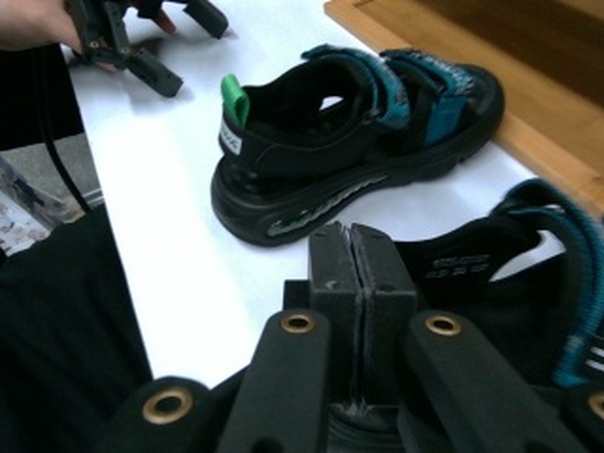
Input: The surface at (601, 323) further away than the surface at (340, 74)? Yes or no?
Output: no
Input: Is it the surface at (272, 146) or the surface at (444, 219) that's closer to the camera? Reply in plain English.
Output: The surface at (272, 146) is nearer the lens.
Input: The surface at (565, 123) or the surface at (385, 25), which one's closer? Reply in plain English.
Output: The surface at (565, 123), by the look of it.
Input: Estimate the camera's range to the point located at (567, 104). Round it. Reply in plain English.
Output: About 28cm.
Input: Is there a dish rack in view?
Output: No, there is no dish rack in view.
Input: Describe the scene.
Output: A pair of black sandals with teal straps sits on a white surface beside a wooden edge. Black gripper jaws reach in from the bottom, and a hand holds another dark device at the top left.
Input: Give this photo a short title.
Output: Gripper beside black and teal sandals
